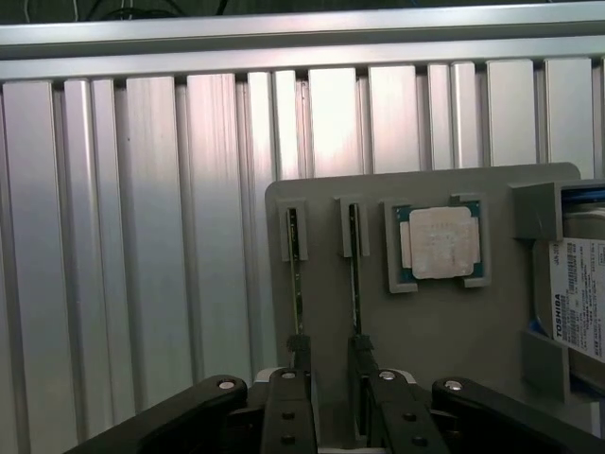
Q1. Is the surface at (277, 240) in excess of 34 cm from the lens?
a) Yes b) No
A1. b

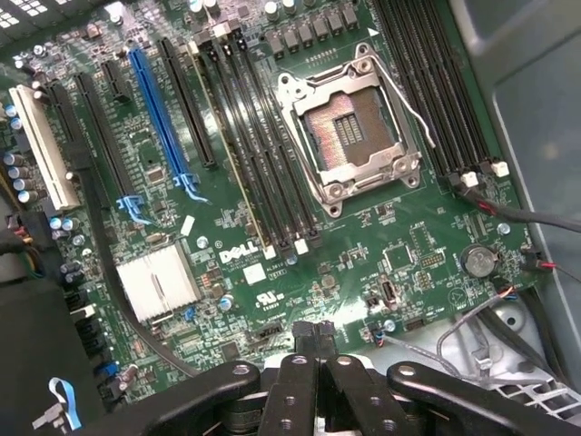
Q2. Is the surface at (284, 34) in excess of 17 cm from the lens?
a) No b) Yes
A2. b

